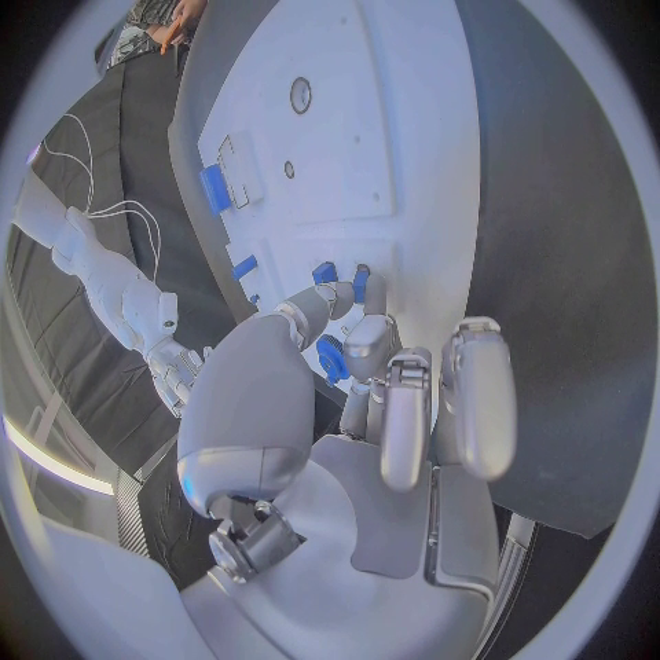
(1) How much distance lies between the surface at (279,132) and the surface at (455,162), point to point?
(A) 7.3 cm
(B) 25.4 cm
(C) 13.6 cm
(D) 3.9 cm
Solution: C
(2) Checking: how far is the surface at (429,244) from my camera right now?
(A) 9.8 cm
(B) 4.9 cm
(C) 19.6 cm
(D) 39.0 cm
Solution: A
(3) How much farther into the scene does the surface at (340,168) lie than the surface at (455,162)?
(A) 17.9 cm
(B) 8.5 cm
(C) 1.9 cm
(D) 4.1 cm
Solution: D
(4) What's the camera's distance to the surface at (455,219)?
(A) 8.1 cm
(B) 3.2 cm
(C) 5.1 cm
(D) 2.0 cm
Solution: A
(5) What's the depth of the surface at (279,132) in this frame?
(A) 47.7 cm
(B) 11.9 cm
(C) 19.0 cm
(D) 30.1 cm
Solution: B
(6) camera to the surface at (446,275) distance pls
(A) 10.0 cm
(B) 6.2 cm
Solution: A
